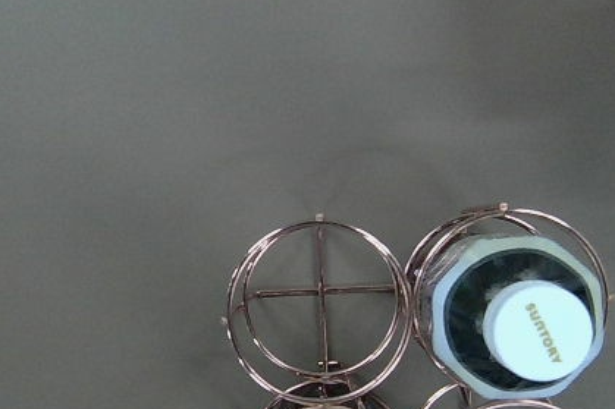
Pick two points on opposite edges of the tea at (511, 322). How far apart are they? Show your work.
Actual size ~ 6.7 cm
Edge pixels: (511, 236), (511, 398)
Size in the image = 398 - 236 = 162 px
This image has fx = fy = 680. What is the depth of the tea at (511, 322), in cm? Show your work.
Distance = focal length * actual size / size in the image = 680 * 6.7 / 162 = 28.1 cm
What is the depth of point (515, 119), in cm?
42.4
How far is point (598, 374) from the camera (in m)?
0.436
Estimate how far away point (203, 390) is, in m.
0.452
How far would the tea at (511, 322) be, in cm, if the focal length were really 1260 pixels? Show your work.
Distance = focal length * actual size / size in the image = 1260 * 6.7 / 162 = 52.1 cm
